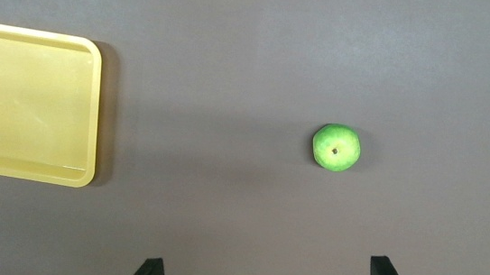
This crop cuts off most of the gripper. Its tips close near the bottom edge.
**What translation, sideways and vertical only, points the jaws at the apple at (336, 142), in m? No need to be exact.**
right by 0.09 metres, up by 0.01 metres

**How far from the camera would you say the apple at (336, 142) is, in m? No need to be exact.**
0.55 metres

